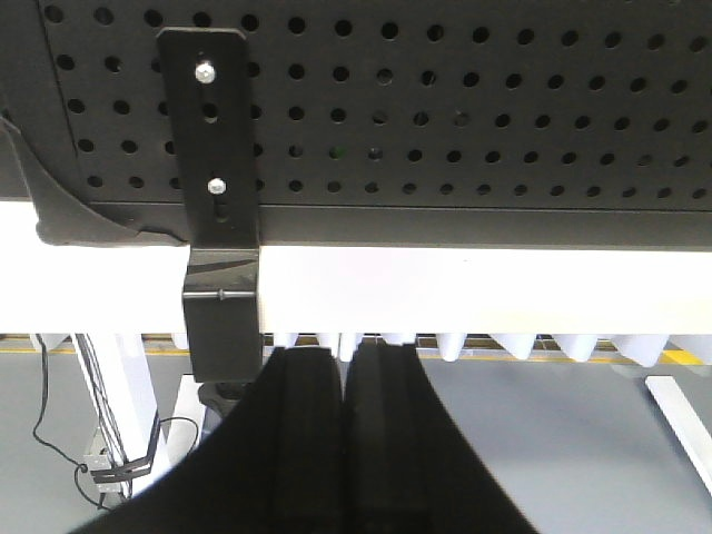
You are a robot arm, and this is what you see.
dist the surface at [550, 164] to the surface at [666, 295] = 3.4 inches
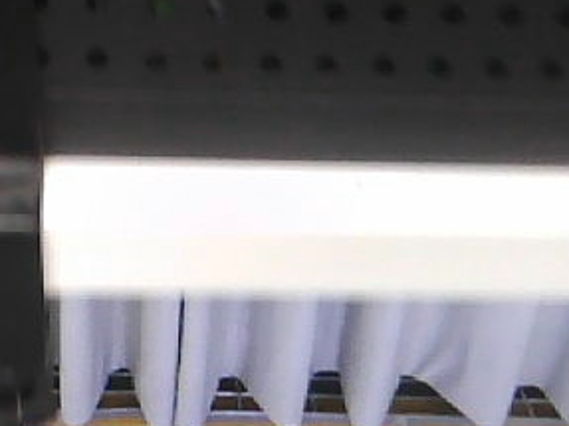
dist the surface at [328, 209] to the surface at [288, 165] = 0.8 inches
